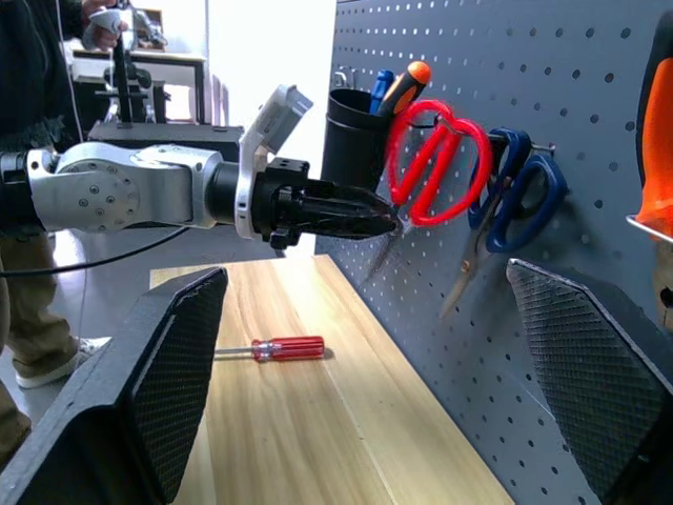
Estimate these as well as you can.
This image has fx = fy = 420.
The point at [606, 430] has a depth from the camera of 2.7 in.
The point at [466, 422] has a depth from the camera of 17.1 in.
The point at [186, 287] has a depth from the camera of 3.3 in.
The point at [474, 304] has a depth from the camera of 15.7 in.
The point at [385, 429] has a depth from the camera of 15.9 in.
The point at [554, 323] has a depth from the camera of 3.3 in.
